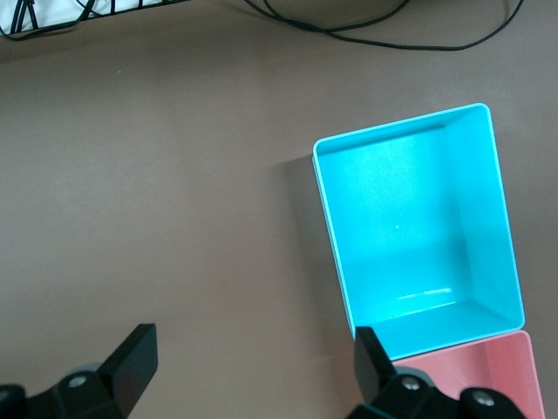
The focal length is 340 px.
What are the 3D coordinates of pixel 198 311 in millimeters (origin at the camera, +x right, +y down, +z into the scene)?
(-137, 166, 559)

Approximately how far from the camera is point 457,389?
580 millimetres

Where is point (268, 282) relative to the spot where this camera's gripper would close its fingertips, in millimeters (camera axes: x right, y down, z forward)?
(-11, 58, 395)

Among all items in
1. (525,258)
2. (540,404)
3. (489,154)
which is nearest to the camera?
(489,154)

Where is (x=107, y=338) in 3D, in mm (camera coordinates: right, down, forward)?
(-290, 212, 559)

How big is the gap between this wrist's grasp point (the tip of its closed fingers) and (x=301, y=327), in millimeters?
427

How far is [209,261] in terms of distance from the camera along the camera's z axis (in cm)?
55.3

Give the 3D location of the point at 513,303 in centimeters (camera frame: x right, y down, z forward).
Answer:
(33.1, 13.2, 47.7)

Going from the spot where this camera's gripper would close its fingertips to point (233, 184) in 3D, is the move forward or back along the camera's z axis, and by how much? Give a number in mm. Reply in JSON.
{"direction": "forward", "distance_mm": 380}

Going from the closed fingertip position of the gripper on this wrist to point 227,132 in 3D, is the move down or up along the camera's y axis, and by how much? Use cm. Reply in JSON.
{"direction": "up", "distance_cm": 18.5}

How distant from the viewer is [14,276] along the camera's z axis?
547 millimetres

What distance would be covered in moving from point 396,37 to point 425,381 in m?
0.557

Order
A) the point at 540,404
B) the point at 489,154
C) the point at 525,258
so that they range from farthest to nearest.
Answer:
the point at 525,258, the point at 540,404, the point at 489,154

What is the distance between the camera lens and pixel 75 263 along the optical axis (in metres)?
0.547

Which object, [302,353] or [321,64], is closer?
[321,64]

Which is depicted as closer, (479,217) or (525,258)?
(479,217)

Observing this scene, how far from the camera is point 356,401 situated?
0.580 m

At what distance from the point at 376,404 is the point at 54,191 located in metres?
0.598

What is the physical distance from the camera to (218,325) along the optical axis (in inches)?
22.12

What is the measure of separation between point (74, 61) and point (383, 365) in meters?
0.613

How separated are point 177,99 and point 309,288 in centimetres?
37.2

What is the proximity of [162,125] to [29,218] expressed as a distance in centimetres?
26.5

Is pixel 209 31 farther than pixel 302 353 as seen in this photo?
No

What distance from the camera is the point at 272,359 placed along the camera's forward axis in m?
0.569

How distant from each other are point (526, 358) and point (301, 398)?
0.357m

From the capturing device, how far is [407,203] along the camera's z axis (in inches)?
21.82

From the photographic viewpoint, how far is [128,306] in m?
0.555
